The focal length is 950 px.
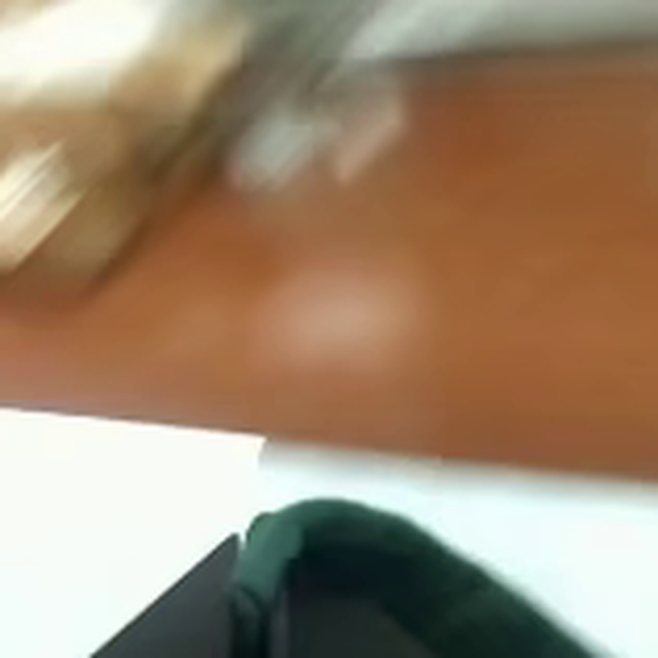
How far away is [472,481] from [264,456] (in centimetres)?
16.5

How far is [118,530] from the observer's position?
0.723 meters

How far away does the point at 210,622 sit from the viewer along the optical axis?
145 millimetres

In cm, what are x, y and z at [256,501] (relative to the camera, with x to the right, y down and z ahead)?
(-5.5, 13.1, 71.5)

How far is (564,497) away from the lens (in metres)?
0.660

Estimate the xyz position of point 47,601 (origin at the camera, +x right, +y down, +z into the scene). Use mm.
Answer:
(-209, 204, 689)

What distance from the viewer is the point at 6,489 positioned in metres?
0.778

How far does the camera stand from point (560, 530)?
642 mm

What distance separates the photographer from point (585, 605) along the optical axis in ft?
1.964

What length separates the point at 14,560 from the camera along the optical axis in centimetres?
72.4

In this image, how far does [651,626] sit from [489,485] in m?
0.145

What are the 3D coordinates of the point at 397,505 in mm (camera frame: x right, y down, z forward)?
(49, 127, 684)

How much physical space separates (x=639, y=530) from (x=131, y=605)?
35.2cm

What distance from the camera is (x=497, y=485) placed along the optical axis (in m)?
0.675

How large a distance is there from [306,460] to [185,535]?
0.108 metres

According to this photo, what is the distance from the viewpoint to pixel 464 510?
67.3cm

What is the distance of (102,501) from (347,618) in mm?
633

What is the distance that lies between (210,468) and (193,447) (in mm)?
28
